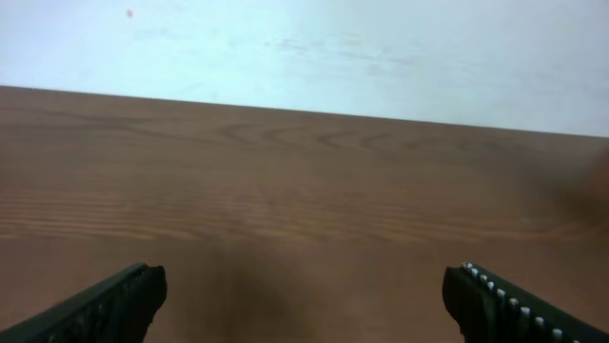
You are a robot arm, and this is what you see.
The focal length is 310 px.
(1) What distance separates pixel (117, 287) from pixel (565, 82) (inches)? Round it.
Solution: 38
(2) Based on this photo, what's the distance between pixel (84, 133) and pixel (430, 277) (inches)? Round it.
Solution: 24
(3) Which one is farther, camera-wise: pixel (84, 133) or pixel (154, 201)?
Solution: pixel (84, 133)
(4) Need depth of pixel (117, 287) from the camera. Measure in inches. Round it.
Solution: 3
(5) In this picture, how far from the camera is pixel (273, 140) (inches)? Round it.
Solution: 24
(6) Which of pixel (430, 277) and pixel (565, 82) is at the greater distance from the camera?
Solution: pixel (565, 82)
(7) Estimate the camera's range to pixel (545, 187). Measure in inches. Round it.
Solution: 26
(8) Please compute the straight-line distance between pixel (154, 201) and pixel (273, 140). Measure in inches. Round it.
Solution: 10
